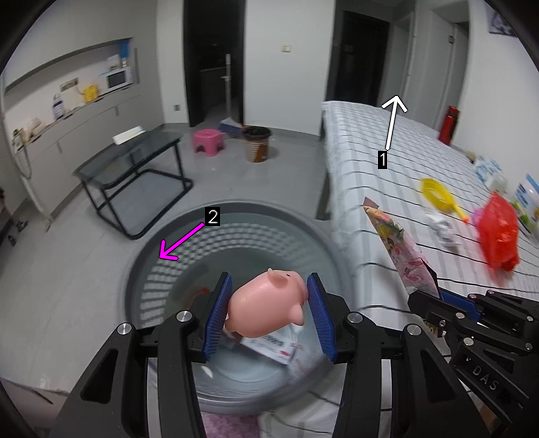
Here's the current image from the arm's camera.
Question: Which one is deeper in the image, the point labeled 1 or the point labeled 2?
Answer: The point labeled 1

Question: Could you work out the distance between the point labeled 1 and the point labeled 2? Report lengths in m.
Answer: ~3.484 m

